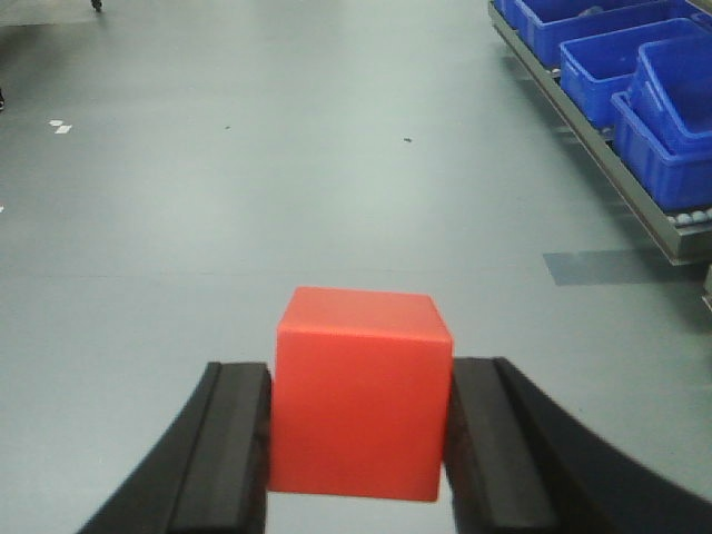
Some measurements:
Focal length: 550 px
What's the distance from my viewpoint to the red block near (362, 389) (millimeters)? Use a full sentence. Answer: In camera coordinates, the red block near (362, 389) has a depth of 116 mm.
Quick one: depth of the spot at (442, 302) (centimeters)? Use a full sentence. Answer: Seen from the camera, the spot at (442, 302) lies at a depth of 140.0 cm.
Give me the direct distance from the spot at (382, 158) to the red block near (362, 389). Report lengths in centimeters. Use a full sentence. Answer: Measured point to point, the spot at (382, 158) and the red block near (362, 389) are 198.9 cm apart.
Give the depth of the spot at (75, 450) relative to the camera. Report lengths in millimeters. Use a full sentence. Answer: The spot at (75, 450) lies at roughly 1167 mm from the camera.
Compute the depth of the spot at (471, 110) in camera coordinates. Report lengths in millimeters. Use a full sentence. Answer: The spot at (471, 110) has a depth from the camera of 2310 mm.
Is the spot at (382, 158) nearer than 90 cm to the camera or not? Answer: no
